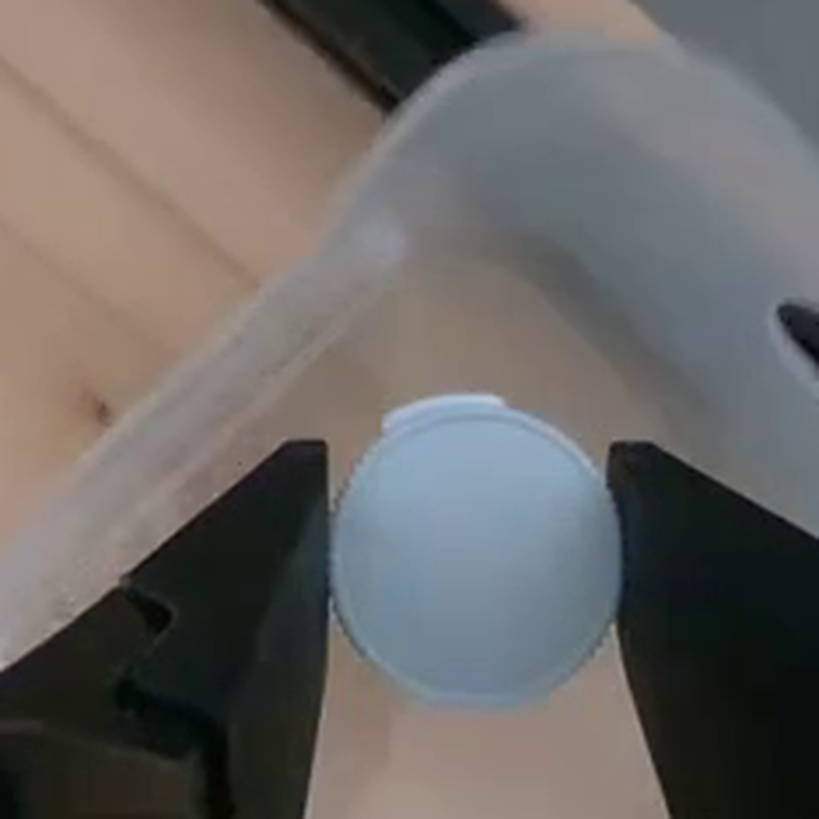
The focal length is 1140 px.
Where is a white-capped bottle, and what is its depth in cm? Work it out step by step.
Pixel: (477, 551)
Edge pixels: (474, 393), (474, 705)
Apparent size = 705 − 393 = 312 px
Physical size ≈ 2.7 cm
Distance = focal length × physical size ÷ apparent size = 1140 × 2.7 ÷ 312 = 9.9 cm
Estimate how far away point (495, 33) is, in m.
0.16
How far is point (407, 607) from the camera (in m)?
0.10
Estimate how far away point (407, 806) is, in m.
0.17
